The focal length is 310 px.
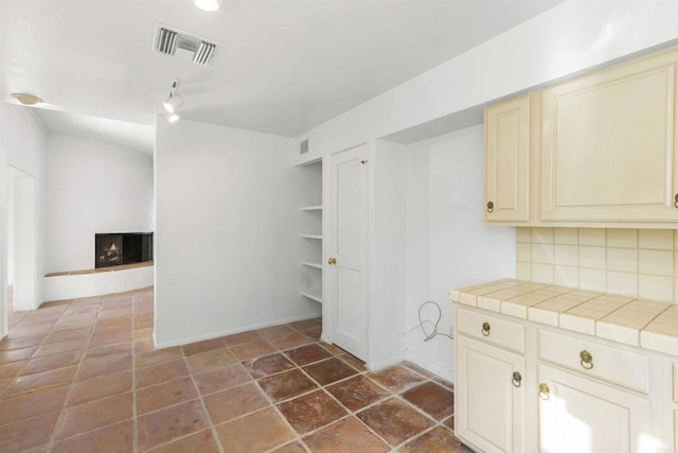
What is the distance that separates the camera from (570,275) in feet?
5.97

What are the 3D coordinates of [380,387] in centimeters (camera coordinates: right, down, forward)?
(33, 128, 243)

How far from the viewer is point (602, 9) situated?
141 cm

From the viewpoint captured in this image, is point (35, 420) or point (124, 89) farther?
point (124, 89)

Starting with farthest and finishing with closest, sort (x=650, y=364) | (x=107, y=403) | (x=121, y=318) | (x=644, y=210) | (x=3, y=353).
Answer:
(x=121, y=318) → (x=3, y=353) → (x=107, y=403) → (x=644, y=210) → (x=650, y=364)

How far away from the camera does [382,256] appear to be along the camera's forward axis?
9.00ft

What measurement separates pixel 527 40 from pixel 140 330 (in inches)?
183

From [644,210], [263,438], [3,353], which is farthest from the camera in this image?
[3,353]

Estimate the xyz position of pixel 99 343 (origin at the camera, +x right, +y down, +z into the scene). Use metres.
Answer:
(-2.63, 1.28, 3.37)

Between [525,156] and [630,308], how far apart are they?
87 cm

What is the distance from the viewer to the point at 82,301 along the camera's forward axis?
16.6 feet

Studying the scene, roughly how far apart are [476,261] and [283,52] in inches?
79.1

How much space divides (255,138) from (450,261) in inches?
106

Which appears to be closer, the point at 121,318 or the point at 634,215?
the point at 634,215

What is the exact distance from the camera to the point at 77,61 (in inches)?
82.2

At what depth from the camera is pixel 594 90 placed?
57.2 inches

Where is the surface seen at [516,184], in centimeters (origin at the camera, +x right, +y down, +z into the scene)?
(101, -24, 175)

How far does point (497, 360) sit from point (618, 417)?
0.47 meters

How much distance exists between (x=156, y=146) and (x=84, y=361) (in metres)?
2.18

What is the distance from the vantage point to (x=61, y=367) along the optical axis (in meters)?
2.78

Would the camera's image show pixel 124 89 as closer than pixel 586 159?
No

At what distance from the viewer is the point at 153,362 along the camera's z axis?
290 centimetres

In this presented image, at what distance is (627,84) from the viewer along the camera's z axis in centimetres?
136
